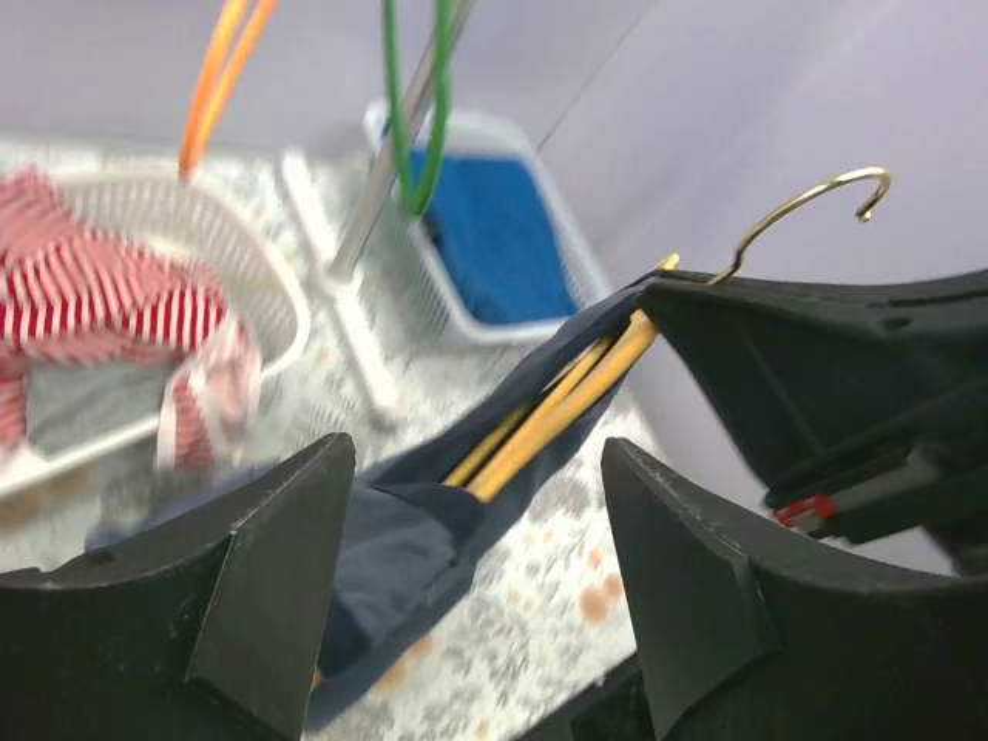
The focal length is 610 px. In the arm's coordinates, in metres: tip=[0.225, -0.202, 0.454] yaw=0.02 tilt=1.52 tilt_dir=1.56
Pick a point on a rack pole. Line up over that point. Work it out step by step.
Rack pole: pixel (417, 101)
Spot straight below the gripper: (354, 545)
Error right in the picture ≈ 0.026 m
Error up in the picture ≈ 0.399 m
Picture right, in the arm's axes = (cos(yaw), sin(yaw)) = (cos(0.02), sin(0.02)) = (1.000, 0.020)
Picture up, in the arm's axes = (-sin(yaw), cos(yaw)) = (-0.020, 1.000)
Move = error right × picture right + error up × picture up = 0.026 × (1.000, 0.020) + 0.399 × (-0.020, 1.000) = (0.018, 0.400) m
New position = tip + move = (0.225, -0.202) + (0.018, 0.400) = (0.243, 0.198) m
Length of the move = √(0.018² + 0.400²) = 0.400 m
Lined up to begin with (within 0.02 m)? 0.400 ≥ 0.02, so no
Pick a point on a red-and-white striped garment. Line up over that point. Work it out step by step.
Red-and-white striped garment: pixel (90, 297)
Spot straight below the gripper: (354, 545)
Error right in the picture ≈ -0.143 m
Error up in the picture ≈ 0.227 m
Picture right, in the arm's axes = (cos(yaw), sin(yaw)) = (cos(0.02), sin(0.02)) = (1.000, 0.020)
Picture up, in the arm's axes = (-sin(yaw), cos(yaw)) = (-0.020, 1.000)
Move = error right × picture right + error up × picture up = -0.143 × (1.000, 0.020) + 0.227 × (-0.020, 1.000) = (-0.148, 0.224) m
New position = tip + move = (0.225, -0.202) + (-0.148, 0.224) = (0.077, 0.022) m
Length of the move = √((-0.148)² + 0.224²) = 0.268 m
Lined up to begin with (within 0.02 m)? 0.268 ≥ 0.02, so no
